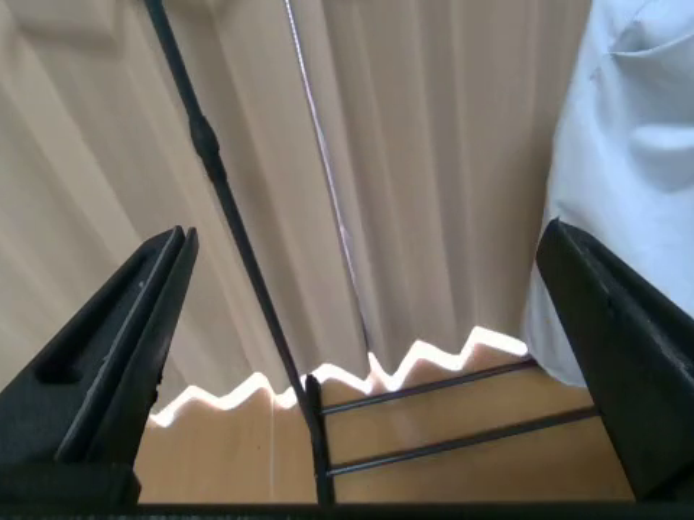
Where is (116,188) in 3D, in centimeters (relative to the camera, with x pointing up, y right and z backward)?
(13.1, -42.1, -84.9)

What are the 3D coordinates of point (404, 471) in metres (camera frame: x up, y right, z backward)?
(-0.497, 0.132, -1.120)

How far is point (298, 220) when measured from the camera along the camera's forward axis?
1.004 meters

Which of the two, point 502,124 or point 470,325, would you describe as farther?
point 470,325

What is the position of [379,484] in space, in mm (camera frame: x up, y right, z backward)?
(-523, 73, -1108)

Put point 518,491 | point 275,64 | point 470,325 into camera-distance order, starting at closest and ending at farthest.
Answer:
point 275,64, point 518,491, point 470,325

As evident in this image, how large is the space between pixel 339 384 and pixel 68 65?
3.216 ft

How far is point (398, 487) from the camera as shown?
109.8cm

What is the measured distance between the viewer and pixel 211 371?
1.278m

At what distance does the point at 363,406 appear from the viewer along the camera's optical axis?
49.88 inches

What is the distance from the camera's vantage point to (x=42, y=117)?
0.774 m

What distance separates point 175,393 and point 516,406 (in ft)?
3.041

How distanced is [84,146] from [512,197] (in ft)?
2.717

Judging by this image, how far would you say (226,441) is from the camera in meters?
1.270

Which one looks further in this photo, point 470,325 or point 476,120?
point 470,325

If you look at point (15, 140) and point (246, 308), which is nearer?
point (15, 140)

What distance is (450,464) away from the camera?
1.112 meters

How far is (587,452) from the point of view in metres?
1.080

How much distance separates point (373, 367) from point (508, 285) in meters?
0.421

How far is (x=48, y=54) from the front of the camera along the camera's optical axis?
0.707 metres

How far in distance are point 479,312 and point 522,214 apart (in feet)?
1.038

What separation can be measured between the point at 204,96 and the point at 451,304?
760mm

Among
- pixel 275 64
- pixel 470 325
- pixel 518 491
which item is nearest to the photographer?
pixel 275 64
